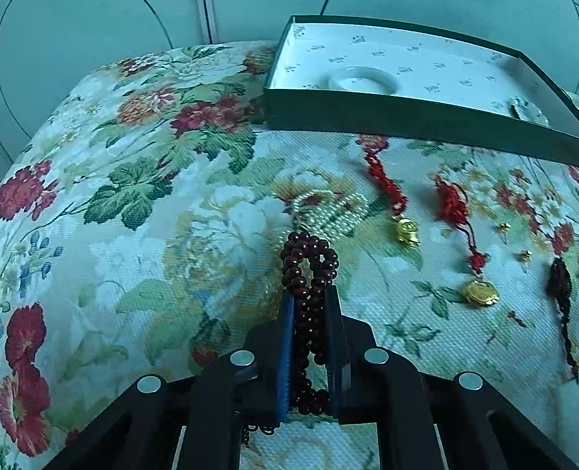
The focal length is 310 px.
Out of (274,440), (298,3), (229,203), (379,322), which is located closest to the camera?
(274,440)

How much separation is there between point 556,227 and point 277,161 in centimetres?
21.5

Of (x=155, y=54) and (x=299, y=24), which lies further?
(x=155, y=54)

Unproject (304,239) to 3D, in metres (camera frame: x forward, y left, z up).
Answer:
(0.132, -0.007, -0.002)

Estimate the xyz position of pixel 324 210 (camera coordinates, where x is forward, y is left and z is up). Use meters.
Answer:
(0.177, -0.021, 0.014)

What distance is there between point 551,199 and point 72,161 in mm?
418

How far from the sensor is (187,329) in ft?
0.466

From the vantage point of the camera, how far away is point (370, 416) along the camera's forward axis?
0.063 m

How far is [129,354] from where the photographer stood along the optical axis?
0.134m

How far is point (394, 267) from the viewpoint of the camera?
15.6 cm

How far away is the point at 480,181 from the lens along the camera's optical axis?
0.188 m

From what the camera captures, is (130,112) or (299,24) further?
(299,24)

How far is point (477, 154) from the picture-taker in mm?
205

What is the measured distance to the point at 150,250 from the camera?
169 mm

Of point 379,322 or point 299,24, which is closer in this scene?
point 379,322

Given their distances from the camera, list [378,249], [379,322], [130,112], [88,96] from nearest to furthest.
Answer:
[379,322] < [378,249] < [130,112] < [88,96]

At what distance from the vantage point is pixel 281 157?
0.206 metres

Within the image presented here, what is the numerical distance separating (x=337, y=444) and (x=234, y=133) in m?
0.214

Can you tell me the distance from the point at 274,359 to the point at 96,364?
0.120 m

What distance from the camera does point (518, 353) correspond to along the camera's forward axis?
0.120 metres

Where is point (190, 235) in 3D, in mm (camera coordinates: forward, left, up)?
(173, 59, -1)

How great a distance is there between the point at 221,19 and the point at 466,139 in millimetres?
367

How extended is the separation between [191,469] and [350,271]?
127 millimetres
